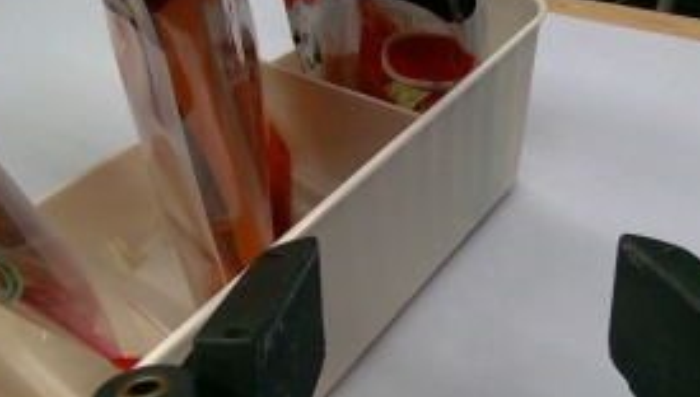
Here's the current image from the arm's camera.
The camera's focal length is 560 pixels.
[INFO] range to the dark packet at (403, 8): 21.4 centimeters
[INFO] the spot at pixel (90, 230) depth from viewpoint: 25.7 centimeters
[INFO] the bin wall at (444, 174) distance to camera: 20.2 centimeters
